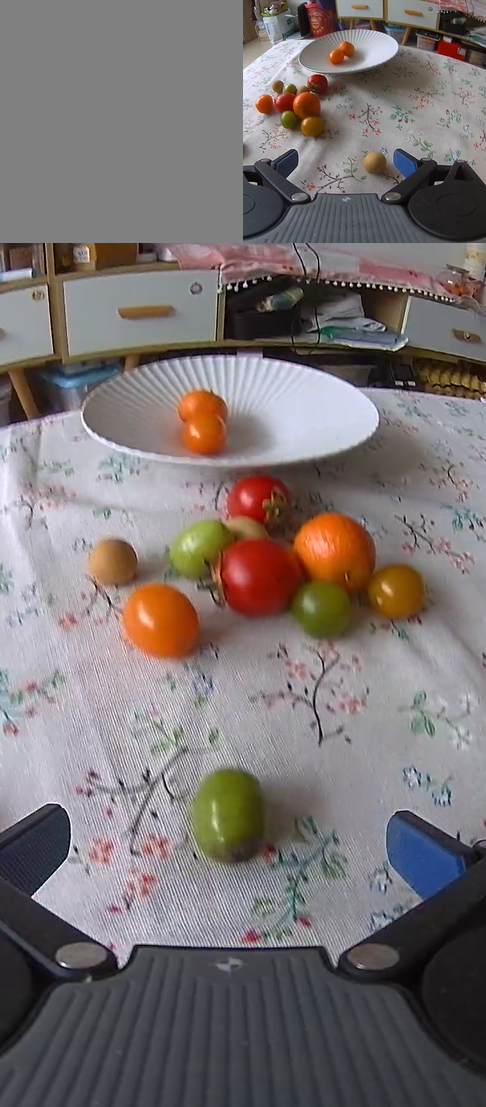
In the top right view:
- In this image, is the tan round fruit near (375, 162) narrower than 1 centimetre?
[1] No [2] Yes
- [1] No
